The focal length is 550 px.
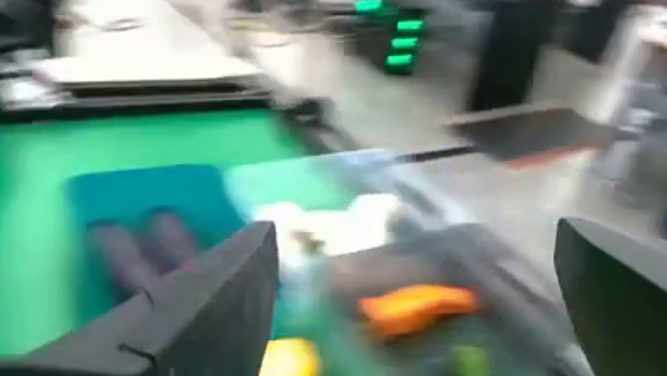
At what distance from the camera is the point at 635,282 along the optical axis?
77mm

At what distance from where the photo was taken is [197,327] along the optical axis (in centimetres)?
7.3

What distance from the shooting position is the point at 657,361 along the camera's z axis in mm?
73

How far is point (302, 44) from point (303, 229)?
150.38 inches

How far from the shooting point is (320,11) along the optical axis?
14.009 ft

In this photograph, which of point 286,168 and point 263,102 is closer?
point 286,168

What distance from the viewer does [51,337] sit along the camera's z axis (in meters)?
0.43

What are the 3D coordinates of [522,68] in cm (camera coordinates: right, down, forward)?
(132.4, -83.9, 377.2)

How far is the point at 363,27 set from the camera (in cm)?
404.2

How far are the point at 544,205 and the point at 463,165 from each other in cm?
49.7

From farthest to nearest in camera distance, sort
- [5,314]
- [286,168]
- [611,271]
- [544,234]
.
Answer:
[544,234] → [286,168] → [5,314] → [611,271]

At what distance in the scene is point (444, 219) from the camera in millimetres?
560

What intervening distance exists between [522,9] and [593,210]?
138.3 cm

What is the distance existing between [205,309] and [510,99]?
4052mm

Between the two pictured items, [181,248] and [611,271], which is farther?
[181,248]

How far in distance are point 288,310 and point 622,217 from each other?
3.00 m

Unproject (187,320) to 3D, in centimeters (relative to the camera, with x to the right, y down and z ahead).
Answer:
(-1.8, 1.6, 7.0)

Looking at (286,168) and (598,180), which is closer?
(286,168)

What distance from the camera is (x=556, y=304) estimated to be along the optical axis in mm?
477

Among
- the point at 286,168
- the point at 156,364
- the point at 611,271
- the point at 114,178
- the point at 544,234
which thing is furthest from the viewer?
the point at 544,234

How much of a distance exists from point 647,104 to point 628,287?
2.85m

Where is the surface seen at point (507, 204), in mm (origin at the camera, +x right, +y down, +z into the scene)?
(889, 80, 2795)

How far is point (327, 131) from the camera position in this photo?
823mm
